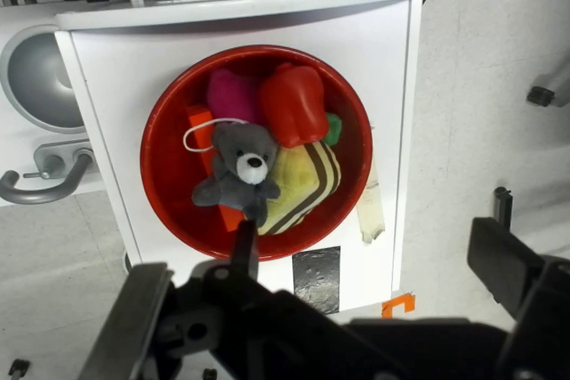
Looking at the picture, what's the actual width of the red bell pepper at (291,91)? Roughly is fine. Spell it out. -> four centimetres
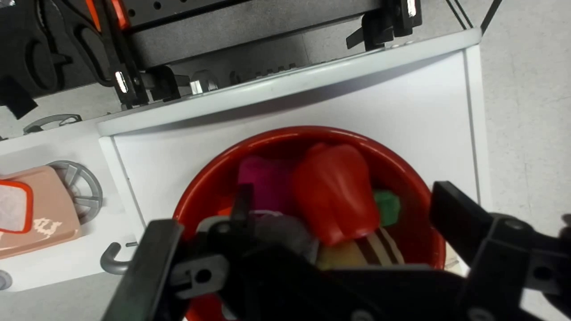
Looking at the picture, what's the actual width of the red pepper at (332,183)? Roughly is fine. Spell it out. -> four centimetres
